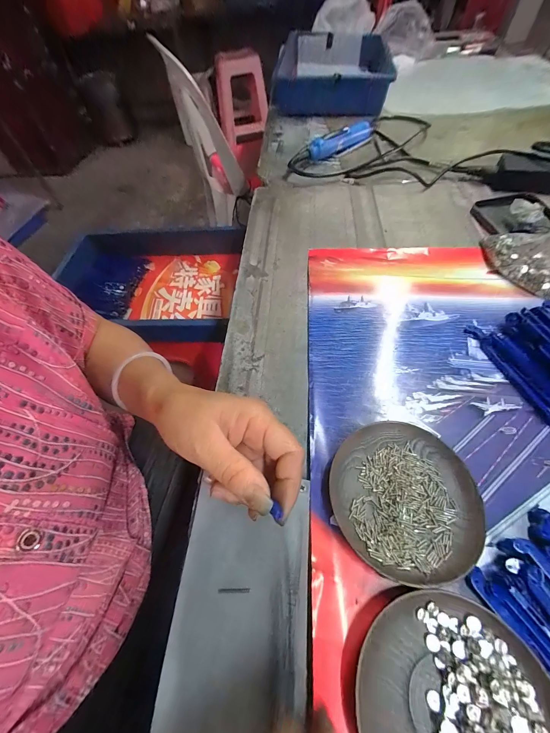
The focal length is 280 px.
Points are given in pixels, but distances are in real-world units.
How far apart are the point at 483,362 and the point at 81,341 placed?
428 millimetres

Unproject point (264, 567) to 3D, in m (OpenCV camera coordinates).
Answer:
(-0.007, 0.150, 0.211)

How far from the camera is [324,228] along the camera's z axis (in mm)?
465

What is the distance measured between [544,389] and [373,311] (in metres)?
0.186

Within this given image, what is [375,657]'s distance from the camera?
0.598 ft

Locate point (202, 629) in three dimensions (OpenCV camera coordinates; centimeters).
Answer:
(-4.9, 17.9, 19.3)

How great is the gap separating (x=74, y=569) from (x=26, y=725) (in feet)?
0.385

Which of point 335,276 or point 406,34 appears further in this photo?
point 406,34

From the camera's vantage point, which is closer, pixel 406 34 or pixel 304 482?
pixel 304 482

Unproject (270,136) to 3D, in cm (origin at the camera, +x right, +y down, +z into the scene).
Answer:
(-1.1, -54.4, 67.1)

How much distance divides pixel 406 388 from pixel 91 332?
341 millimetres

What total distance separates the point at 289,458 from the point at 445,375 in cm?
21.5

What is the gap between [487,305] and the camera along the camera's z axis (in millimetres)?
354

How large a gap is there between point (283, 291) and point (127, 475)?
296 millimetres

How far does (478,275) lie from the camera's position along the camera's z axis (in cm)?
38.5

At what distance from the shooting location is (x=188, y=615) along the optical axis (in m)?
0.198

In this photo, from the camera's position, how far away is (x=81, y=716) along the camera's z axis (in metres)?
0.263

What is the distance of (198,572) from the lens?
0.212 metres

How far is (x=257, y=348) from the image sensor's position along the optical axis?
1.099 feet

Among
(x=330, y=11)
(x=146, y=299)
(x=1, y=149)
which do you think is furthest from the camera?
(x=1, y=149)

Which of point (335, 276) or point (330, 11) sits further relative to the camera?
point (330, 11)

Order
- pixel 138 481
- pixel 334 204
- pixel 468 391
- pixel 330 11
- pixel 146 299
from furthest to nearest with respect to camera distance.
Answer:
pixel 330 11 > pixel 146 299 > pixel 334 204 > pixel 138 481 > pixel 468 391

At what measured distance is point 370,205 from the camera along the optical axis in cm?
48.1
